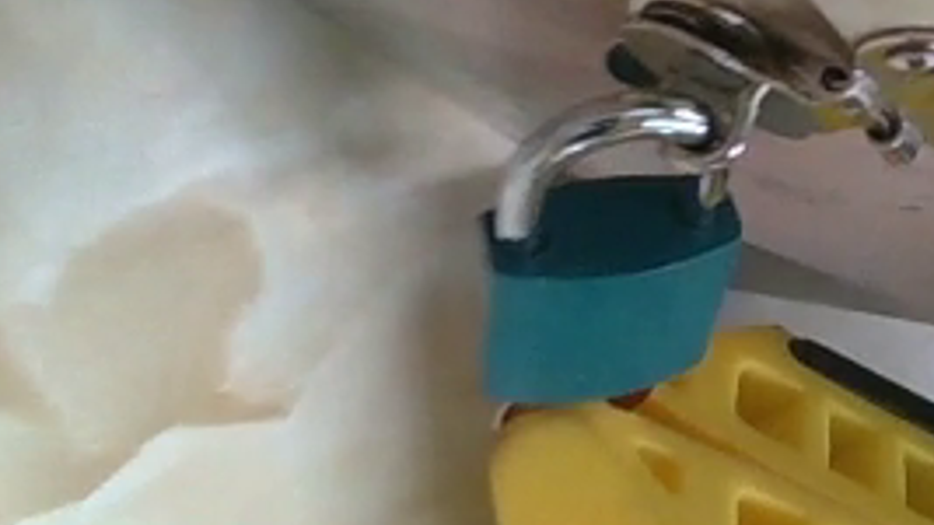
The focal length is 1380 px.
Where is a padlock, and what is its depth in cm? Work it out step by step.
Location: (610, 267)
Endpoints: (487, 250), (736, 250)
Apparent size = 736 - 487 = 249 px
Real size ≈ 2.4 cm
Distance = focal length · real size / apparent size = 1380 · 2.4 / 249 = 13.3 cm
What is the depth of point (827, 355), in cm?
18.3
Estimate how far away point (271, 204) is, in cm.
15.2
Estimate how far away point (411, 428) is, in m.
0.174
